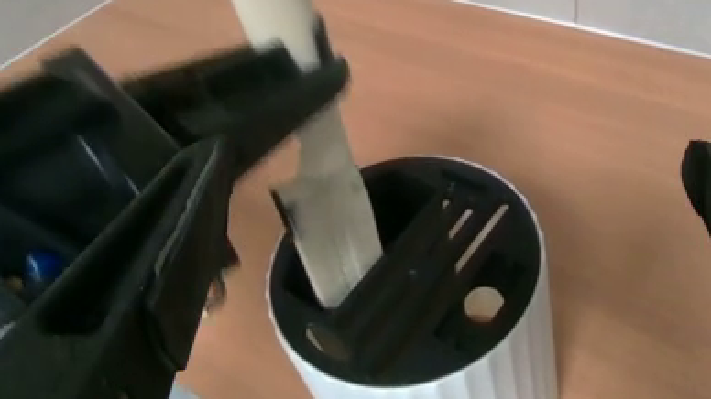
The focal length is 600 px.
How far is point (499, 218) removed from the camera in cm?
32.4

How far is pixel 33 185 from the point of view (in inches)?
8.48

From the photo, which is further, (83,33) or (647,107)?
(83,33)

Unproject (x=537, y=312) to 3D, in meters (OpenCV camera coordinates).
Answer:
(0.093, 0.057, 0.301)

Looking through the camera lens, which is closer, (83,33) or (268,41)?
(268,41)

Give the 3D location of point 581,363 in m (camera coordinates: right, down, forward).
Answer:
(0.172, 0.124, 0.445)

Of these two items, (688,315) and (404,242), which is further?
(688,315)

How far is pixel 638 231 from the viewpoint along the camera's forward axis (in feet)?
1.669

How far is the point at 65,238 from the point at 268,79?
0.323ft

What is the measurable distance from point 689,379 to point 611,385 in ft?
0.181

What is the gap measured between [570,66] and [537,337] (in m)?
0.465

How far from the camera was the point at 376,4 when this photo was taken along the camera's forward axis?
86.8 cm

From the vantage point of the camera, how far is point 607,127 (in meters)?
0.608

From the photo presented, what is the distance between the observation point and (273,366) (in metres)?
0.512

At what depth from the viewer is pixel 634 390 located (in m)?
0.419

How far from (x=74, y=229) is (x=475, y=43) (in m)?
0.638

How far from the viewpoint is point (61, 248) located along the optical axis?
21.5 cm
